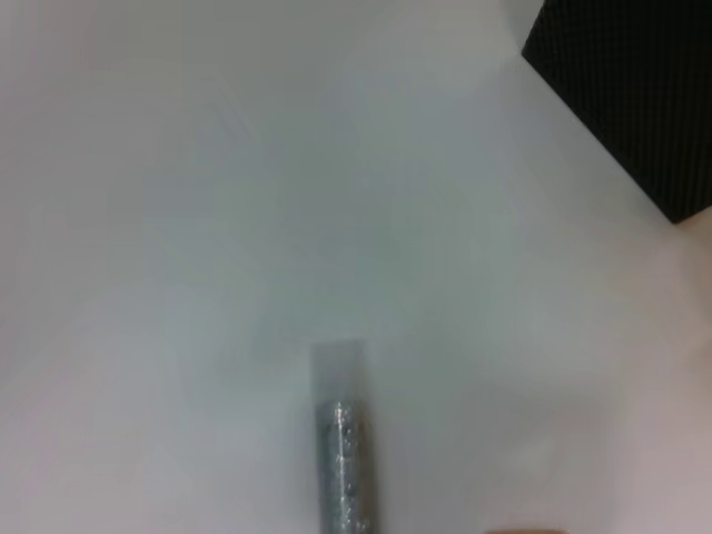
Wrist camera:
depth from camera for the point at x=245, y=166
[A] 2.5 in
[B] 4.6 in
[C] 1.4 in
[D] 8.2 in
[D] 8.2 in
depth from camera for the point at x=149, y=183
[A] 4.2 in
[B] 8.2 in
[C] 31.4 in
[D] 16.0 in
[B] 8.2 in
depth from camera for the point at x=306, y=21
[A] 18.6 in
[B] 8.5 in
[B] 8.5 in
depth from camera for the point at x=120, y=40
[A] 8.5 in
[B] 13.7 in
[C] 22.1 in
[A] 8.5 in
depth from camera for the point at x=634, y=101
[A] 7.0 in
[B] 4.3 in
[A] 7.0 in
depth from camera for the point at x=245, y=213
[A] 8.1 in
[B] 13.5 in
[A] 8.1 in
